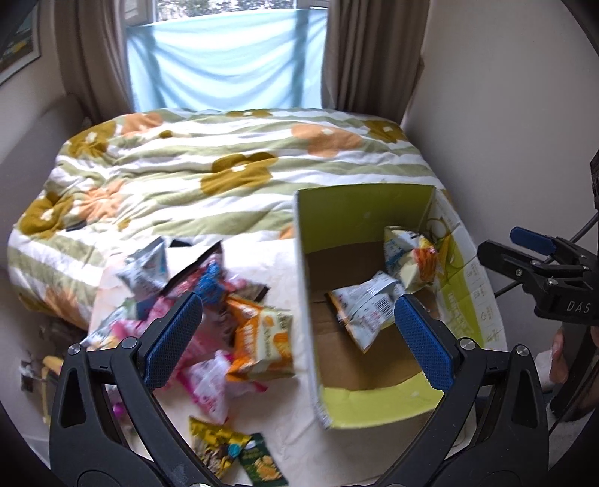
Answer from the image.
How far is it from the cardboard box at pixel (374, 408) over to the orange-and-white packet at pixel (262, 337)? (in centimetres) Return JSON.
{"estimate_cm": 16.0}

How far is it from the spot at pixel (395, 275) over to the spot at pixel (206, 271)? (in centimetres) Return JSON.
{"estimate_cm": 27.6}

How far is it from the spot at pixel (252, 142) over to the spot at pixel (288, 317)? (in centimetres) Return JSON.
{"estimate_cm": 76.0}

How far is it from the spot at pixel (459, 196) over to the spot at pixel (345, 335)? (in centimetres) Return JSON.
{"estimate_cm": 91.3}

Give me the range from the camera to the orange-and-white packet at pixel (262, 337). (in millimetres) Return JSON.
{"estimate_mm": 252}

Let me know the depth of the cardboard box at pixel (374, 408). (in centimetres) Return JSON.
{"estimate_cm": 19.1}

